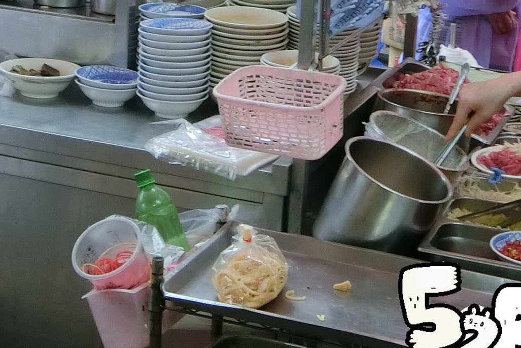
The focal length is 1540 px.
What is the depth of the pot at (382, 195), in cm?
252.5
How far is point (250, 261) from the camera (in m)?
2.195
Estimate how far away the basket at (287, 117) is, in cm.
253.6
